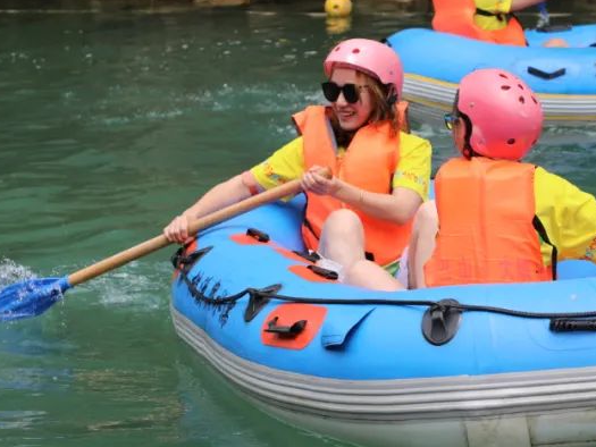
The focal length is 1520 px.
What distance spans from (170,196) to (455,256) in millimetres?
2979

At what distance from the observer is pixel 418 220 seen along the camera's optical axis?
188 inches

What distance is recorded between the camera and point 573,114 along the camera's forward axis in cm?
850

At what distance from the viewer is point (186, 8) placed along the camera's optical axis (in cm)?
1400

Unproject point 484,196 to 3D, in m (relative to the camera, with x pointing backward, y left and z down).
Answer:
(-4.34, -0.53, -0.08)

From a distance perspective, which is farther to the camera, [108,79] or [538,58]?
[108,79]

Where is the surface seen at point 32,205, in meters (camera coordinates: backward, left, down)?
(-7.11, 1.23, -0.08)

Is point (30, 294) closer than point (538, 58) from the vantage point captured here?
Yes

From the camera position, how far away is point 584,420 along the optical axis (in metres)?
4.03

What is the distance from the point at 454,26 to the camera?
8945 millimetres

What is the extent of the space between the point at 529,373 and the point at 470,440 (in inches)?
10.3

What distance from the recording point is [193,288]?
16.5 feet

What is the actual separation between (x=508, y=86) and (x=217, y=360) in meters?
1.26

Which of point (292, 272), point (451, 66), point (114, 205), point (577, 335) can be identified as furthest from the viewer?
point (451, 66)

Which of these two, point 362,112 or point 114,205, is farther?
point 114,205

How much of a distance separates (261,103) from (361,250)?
4.50 meters

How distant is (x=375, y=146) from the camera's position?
5.11 meters

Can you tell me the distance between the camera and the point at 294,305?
4.45 meters

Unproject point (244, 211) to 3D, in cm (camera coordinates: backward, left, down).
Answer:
(-518, 18, -4)

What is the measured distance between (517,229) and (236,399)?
3.57 feet

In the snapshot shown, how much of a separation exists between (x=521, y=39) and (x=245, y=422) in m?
4.92

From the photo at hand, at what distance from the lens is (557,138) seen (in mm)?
8408

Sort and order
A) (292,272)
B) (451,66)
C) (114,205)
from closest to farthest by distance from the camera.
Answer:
(292,272), (114,205), (451,66)
